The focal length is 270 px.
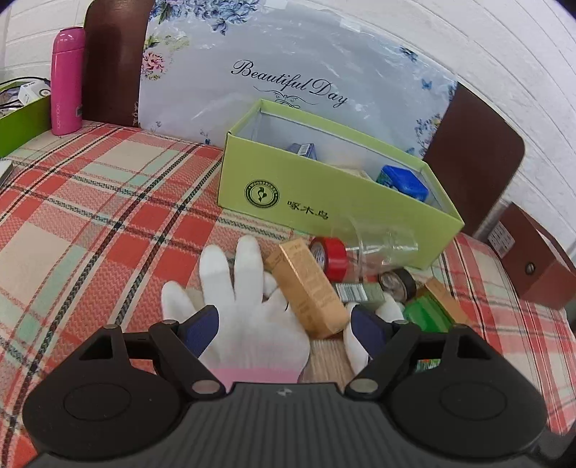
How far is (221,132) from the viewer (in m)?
0.395

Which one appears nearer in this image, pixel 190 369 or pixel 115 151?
pixel 190 369

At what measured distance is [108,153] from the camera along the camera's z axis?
0.303 m

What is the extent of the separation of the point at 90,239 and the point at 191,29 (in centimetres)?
32.0

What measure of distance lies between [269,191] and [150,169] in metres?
0.165

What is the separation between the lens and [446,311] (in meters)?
0.251

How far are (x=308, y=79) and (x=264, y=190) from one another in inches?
7.75

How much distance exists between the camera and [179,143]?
374 millimetres

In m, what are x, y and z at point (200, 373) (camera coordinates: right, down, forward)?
(-0.023, 0.036, 0.066)

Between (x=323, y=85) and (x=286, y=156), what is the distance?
0.593 feet

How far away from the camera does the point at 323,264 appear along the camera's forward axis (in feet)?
0.756

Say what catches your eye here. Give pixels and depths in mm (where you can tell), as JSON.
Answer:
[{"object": "tan carton", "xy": [309, 288], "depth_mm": 198}, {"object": "blue box", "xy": [403, 181], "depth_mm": 305}, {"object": "red tape roll", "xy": [329, 253], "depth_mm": 225}, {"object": "black tape roll", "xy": [398, 282], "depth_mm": 259}, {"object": "pink bottle", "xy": [67, 81]}, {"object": "clear plastic cup", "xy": [381, 244]}]

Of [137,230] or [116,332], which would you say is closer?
[116,332]

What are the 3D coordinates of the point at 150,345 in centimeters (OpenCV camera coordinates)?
(-4.8, 3.6, 8.2)

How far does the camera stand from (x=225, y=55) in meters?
0.310

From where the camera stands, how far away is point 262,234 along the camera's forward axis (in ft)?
0.911

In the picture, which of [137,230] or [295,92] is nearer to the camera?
[137,230]

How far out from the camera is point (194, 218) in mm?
264
